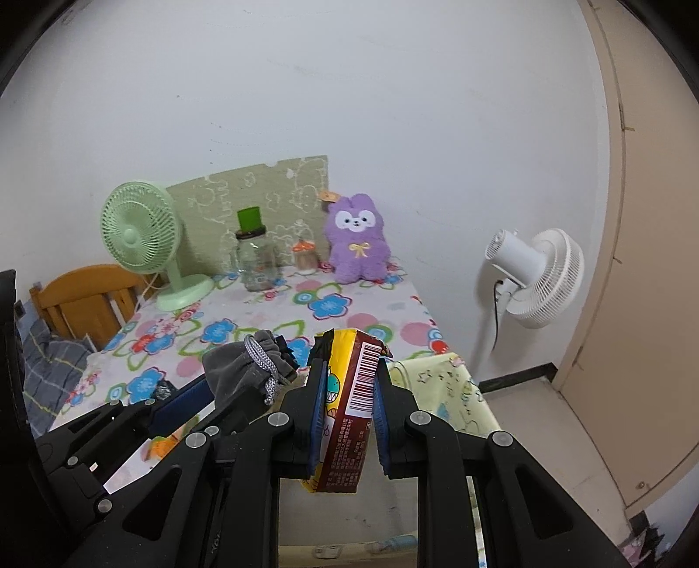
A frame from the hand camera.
Prompt: Someone wants to drag the green fan at x=139, y=223 to the purple plush toy at x=360, y=253. Do they drag it right or left in the picture?
Response: right

Prompt: Is the white fan at x=545, y=273 positioned on the right or on the left of the purple plush toy at x=360, y=253, as seen in the image?
Response: right

Prompt: With the gripper camera view in mind, would the purple plush toy at x=360, y=253 be narrower than 20 centimetres? Yes or no?
Response: Yes

